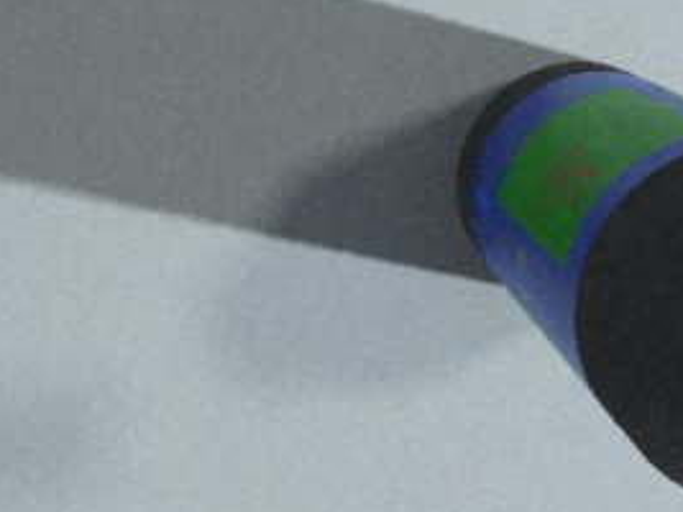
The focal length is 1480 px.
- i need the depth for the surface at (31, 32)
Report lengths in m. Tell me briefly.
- The camera is separated from the surface at (31, 32) by 0.275 meters.
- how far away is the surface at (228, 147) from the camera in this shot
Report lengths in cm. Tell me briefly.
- The depth of the surface at (228, 147) is 28.5 centimeters.
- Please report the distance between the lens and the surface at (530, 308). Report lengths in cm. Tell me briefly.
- From where the picture was taken, the surface at (530, 308) is about 24.1 centimeters away.
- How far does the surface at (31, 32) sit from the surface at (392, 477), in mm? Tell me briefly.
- As the crow flies, the surface at (392, 477) to the surface at (31, 32) is 115 millimeters.
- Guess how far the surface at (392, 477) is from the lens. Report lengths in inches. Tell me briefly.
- Seen from the camera, the surface at (392, 477) lies at a depth of 12.1 inches.
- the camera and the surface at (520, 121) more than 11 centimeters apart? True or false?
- True.
